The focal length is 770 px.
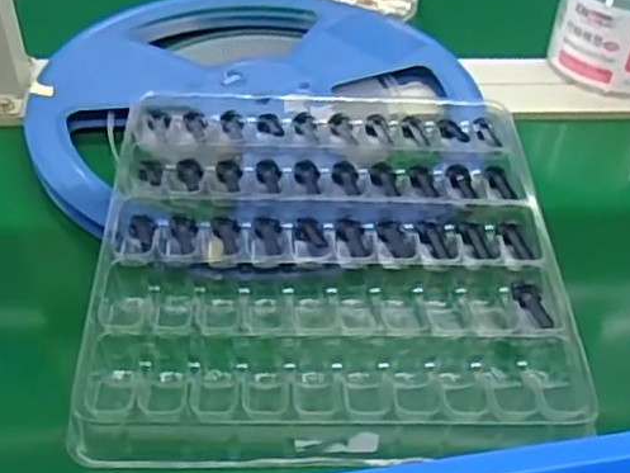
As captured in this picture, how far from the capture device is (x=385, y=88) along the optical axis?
0.594 meters

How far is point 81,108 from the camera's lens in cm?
55.1

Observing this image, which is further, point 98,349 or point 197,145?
point 197,145

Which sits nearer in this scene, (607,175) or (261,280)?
(261,280)

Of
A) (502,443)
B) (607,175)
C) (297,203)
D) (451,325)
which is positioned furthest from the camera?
(607,175)

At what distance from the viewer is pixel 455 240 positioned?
0.446 metres

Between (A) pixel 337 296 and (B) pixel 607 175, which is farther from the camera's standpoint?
(B) pixel 607 175

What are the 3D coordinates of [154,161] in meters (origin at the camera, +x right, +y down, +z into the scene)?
(-0.099, -0.046, 0.481)

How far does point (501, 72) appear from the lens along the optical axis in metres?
0.662

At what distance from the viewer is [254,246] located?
43.8 cm

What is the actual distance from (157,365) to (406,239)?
0.517 ft

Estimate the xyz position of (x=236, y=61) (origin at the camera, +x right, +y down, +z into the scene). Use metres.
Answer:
(-0.059, -0.132, 0.595)

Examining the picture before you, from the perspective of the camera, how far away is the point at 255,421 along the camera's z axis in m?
0.360

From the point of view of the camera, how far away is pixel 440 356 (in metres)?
0.397

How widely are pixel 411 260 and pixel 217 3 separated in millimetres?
331

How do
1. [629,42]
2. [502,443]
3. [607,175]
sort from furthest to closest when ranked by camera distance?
[607,175]
[629,42]
[502,443]

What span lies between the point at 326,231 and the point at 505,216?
0.365 ft

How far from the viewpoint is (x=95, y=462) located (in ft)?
1.203

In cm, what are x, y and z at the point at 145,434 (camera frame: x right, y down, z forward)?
(-7.9, 9.1, 35.3)

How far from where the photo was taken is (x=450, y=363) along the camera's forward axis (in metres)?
0.397

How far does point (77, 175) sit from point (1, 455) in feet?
0.806

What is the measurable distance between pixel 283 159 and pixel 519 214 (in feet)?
0.488

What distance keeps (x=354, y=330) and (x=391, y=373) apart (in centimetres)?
2.9
